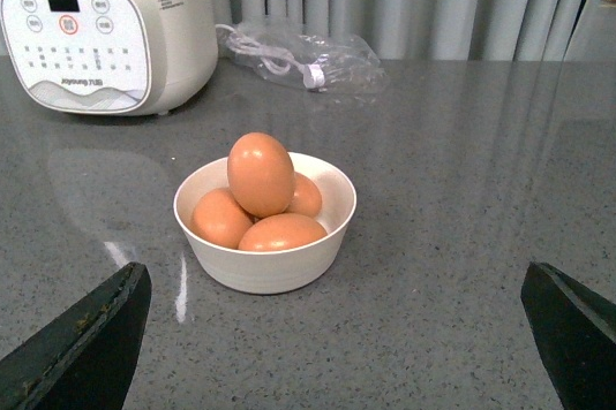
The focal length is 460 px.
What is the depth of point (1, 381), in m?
0.066
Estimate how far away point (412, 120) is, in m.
0.521
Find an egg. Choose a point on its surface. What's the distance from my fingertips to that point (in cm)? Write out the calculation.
Where the fingertips would meet: pixel (326, 275), depth ≈ 10.0 cm
Egg: pixel (260, 164), depth ≈ 28.0 cm
Forward = object depth - fingertip depth = 28.0 - 10.0 = 18.0 cm
Right of the fingertips ≈ -2.6 cm
Down from the fingertips ≈ -2.8 cm
Distance = √(forward² + right² + down²) = √(18.0² + (-2.6)² + (-2.8)²) = 18.4 cm
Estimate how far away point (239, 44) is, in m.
0.689
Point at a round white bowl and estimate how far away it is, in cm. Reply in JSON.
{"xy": [287, 270], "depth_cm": 27.2}
